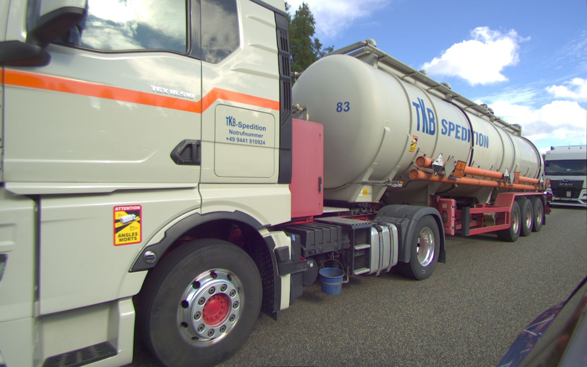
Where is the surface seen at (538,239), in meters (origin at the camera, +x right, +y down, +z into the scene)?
(6.61, 1.50, 8.04)

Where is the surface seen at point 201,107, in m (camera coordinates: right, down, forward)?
(-0.68, -0.54, 2.35)

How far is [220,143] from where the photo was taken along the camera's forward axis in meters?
2.45

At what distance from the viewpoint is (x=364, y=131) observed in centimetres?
424

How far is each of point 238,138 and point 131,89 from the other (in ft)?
2.86

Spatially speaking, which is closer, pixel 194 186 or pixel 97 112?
pixel 97 112

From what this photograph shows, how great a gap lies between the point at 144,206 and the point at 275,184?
3.87ft

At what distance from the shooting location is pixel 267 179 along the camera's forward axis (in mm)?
2787

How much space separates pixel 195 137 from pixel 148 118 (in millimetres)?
351

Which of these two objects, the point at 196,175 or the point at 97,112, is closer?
the point at 97,112

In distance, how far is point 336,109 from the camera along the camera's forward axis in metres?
4.41

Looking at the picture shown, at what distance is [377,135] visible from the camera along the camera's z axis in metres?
4.29

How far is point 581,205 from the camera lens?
65.6 feet

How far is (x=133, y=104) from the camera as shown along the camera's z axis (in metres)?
2.04

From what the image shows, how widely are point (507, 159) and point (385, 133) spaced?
5375mm

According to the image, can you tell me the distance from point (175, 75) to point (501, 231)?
8.61 m

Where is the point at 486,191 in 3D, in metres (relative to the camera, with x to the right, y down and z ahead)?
(5.17, 0.30, 7.96)

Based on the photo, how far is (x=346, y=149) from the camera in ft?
14.4

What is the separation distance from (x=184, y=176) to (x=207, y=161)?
0.21 m

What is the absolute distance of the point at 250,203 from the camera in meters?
2.61

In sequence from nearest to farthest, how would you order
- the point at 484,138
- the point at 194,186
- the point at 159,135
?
the point at 159,135 < the point at 194,186 < the point at 484,138

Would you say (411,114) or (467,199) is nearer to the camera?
(411,114)

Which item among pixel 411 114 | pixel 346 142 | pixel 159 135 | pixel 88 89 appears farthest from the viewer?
pixel 411 114
